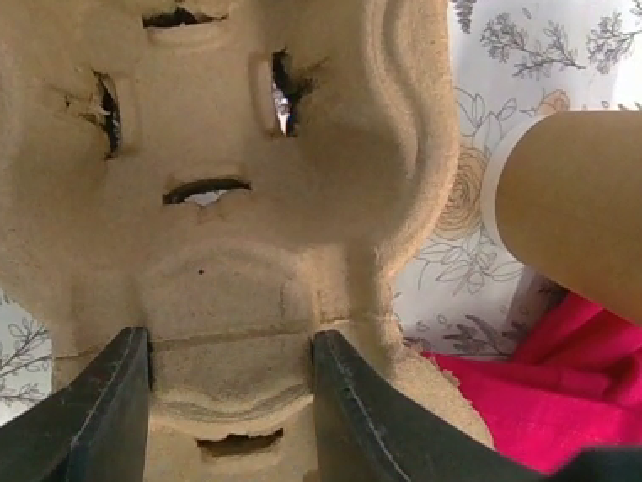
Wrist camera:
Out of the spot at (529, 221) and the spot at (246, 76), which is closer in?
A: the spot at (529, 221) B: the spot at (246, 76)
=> B: the spot at (246, 76)
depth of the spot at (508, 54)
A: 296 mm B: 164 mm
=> A: 296 mm
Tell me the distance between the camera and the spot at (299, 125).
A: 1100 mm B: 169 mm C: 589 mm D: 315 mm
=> B: 169 mm
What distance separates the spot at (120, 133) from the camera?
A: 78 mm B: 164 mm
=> B: 164 mm
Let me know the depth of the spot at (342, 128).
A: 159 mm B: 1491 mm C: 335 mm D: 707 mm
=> A: 159 mm
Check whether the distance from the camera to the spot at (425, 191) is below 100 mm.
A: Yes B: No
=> B: No
